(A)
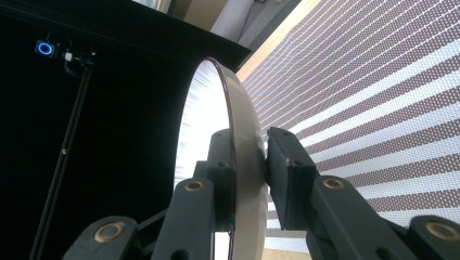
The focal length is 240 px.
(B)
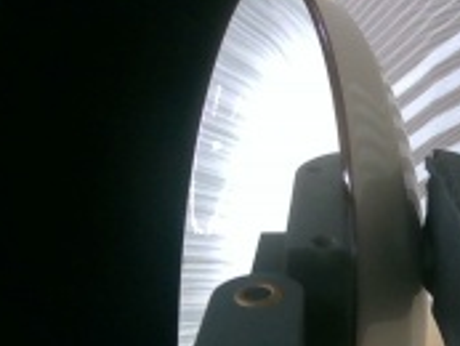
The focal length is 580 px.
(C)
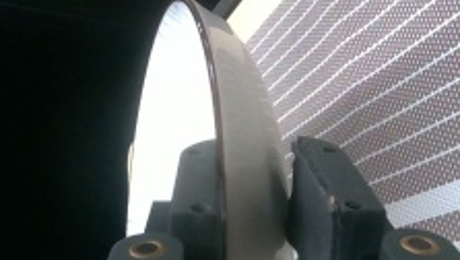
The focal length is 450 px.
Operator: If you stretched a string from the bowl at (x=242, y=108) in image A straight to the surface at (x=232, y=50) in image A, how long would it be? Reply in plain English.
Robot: The segment joining the bowl at (x=242, y=108) in image A and the surface at (x=232, y=50) in image A has a length of 1.50 metres.
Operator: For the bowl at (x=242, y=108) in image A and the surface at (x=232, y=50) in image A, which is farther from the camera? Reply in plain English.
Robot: Given the bowl at (x=242, y=108) in image A and the surface at (x=232, y=50) in image A, the farther one from the lens is the surface at (x=232, y=50) in image A.
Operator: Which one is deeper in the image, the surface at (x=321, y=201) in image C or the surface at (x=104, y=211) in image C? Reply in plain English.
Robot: Depth comparison of the surface at (x=104, y=211) in image C and the surface at (x=321, y=201) in image C: the farther is the surface at (x=104, y=211) in image C.
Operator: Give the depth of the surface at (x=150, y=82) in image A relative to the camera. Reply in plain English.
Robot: Along the camera's viewing axis, the surface at (x=150, y=82) in image A is 1.46 metres out.
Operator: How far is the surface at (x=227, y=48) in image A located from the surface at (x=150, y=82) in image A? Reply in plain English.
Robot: The distance from the surface at (x=227, y=48) in image A to the surface at (x=150, y=82) in image A is 0.53 metres.
